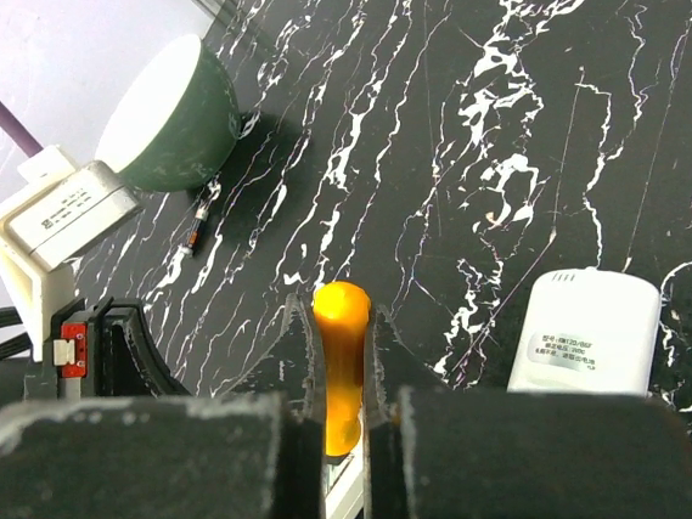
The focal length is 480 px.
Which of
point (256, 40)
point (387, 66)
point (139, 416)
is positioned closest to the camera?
point (139, 416)

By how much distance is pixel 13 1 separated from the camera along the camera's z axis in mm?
547

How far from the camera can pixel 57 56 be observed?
1.909 ft

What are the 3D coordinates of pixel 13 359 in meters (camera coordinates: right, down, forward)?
(-0.136, 0.041, 0.197)

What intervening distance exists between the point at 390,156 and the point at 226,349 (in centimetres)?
16.8

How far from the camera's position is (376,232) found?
280 millimetres

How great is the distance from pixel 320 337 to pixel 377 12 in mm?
351

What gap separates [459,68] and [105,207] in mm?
222

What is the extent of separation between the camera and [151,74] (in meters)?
0.475

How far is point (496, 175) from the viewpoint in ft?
0.792

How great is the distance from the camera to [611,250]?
18.9 centimetres

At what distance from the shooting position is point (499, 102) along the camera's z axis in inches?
10.28

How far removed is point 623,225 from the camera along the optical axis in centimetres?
19.0

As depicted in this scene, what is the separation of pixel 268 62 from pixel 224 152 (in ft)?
0.384

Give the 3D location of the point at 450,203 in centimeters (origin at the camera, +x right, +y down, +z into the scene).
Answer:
(5.6, -3.0, 25.3)

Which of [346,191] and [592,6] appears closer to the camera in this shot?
[592,6]

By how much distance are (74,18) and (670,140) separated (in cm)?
66.3

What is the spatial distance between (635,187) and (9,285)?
9.64 inches

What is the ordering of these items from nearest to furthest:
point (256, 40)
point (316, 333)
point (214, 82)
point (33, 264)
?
point (316, 333)
point (33, 264)
point (214, 82)
point (256, 40)

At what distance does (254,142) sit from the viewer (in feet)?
1.404

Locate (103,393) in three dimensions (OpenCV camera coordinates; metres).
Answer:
(-0.095, 0.053, 0.189)

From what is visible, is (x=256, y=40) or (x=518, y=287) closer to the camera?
(x=518, y=287)
